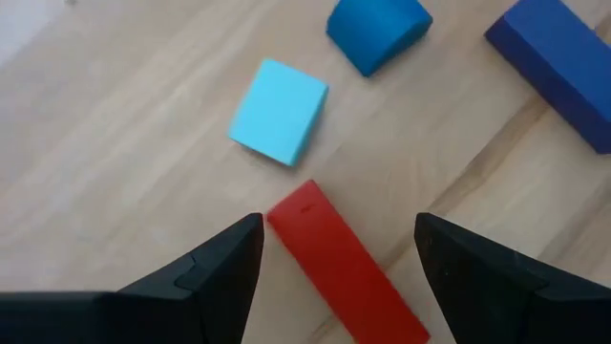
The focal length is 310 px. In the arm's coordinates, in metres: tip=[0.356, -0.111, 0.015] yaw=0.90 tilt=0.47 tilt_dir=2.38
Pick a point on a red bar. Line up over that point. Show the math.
Red bar: at (344, 268)
Going straight down, the gripper lands at: (333, 228)
Gap right in the image ≈ 0.004 m
Gap up in the image ≈ -0.015 m
Image right, in the arm's axes = (cos(yaw), sin(yaw)) = (cos(0.90), sin(0.90)) = (0.622, 0.783)
Image up, in the arm's axes = (-sin(yaw), cos(yaw)) = (-0.783, 0.622)
Move = gap right * image right + gap up * image up = 0.004 * (0.622, 0.783) + (-0.015) * (-0.783, 0.622) = (0.014, -0.006) m
Target = tip + move = (0.356, -0.111) + (0.014, -0.006) = (0.370, -0.117) m
Distance to move = sqrt(0.014^2 + (-0.006)^2) = 0.015 m
Lined up to begin with (within 0.02 m)? 0.015 < 0.02, so yes
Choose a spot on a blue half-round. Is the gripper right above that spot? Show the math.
Blue half-round: at (377, 32)
Going straight down, the gripper lands at: (333, 228)
Gap right in the image ≈ 0.018 m
Gap up in the image ≈ 0.078 m
Image right, in the arm's axes = (cos(yaw), sin(yaw)) = (cos(0.90), sin(0.90)) = (0.622, 0.783)
Image up, in the arm's axes = (-sin(yaw), cos(yaw)) = (-0.783, 0.622)
Move = gap right * image right + gap up * image up = 0.018 * (0.622, 0.783) + 0.078 * (-0.783, 0.622) = (-0.050, 0.063) m
Target = tip + move = (0.356, -0.111) + (-0.050, 0.063) = (0.306, -0.048) m
Distance to move = sqrt((-0.050)^2 + 0.063^2) = 0.080 m
Lined up (within 0.02 m)? 0.080 >= 0.02, so no
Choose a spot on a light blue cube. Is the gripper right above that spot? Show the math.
Light blue cube: at (279, 111)
Going straight down, the gripper lands at: (333, 228)
Gap right in the image ≈ -0.021 m
Gap up in the image ≈ 0.046 m
Image right, in the arm's axes = (cos(yaw), sin(yaw)) = (cos(0.90), sin(0.90)) = (0.622, 0.783)
Image up, in the arm's axes = (-sin(yaw), cos(yaw)) = (-0.783, 0.622)
Move = gap right * image right + gap up * image up = -0.021 * (0.622, 0.783) + 0.046 * (-0.783, 0.622) = (-0.049, 0.012) m
Target = tip + move = (0.356, -0.111) + (-0.049, 0.012) = (0.307, -0.099) m
Distance to move = sqrt((-0.049)^2 + 0.012^2) = 0.050 m
Lined up (within 0.02 m)? 0.050 >= 0.02, so no
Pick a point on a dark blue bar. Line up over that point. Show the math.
Dark blue bar: at (558, 67)
Going straight down, the gripper lands at: (333, 228)
Gap right in the image ≈ 0.091 m
Gap up in the image ≈ 0.063 m
Image right, in the arm's axes = (cos(yaw), sin(yaw)) = (cos(0.90), sin(0.90)) = (0.622, 0.783)
Image up, in the arm's axes = (-sin(yaw), cos(yaw)) = (-0.783, 0.622)
Move = gap right * image right + gap up * image up = 0.091 * (0.622, 0.783) + 0.063 * (-0.783, 0.622) = (0.007, 0.110) m
Target = tip + move = (0.356, -0.111) + (0.007, 0.110) = (0.363, -0.001) m
Distance to move = sqrt(0.007^2 + 0.110^2) = 0.110 m
Lined up to begin with (within 0.02 m)? 0.110 >= 0.02, so no
